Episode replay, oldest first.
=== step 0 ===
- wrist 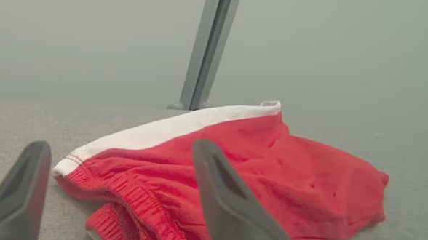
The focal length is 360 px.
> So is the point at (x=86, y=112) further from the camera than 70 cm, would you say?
nope
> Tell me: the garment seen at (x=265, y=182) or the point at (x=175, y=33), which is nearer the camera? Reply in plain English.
The nearer to the camera, of the garment seen at (x=265, y=182) and the point at (x=175, y=33), is the garment seen at (x=265, y=182).
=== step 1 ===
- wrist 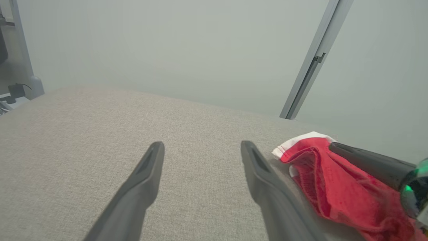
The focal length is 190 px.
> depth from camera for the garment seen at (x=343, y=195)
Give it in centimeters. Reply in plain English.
The garment seen at (x=343, y=195) appears at a camera distance of 21.2 cm.
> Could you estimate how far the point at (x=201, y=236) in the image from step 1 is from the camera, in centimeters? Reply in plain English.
Relative to the camera, the point at (x=201, y=236) in the image from step 1 sits at a depth of 17.8 cm.
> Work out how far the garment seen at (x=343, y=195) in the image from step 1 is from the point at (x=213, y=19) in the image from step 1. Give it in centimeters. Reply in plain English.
The garment seen at (x=343, y=195) in the image from step 1 and the point at (x=213, y=19) in the image from step 1 sit about 58.7 cm from each other.
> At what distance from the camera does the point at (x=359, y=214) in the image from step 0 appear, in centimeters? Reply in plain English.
The z-distance from the camera to the point at (x=359, y=214) in the image from step 0 is 30.1 cm.
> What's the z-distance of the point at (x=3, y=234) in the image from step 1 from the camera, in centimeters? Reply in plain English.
Measured from the camera, the point at (x=3, y=234) in the image from step 1 is 14.4 cm away.
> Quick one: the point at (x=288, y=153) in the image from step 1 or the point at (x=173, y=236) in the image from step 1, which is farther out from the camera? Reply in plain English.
As for the point at (x=173, y=236) in the image from step 1 and the point at (x=288, y=153) in the image from step 1, the farther away is the point at (x=288, y=153) in the image from step 1.
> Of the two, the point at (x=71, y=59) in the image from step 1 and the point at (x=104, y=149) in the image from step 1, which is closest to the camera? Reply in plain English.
When the point at (x=71, y=59) in the image from step 1 and the point at (x=104, y=149) in the image from step 1 are compared by distance to the camera, the closer is the point at (x=104, y=149) in the image from step 1.
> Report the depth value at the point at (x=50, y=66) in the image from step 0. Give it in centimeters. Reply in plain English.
The distance between the lens and the point at (x=50, y=66) in the image from step 0 is 62.2 cm.
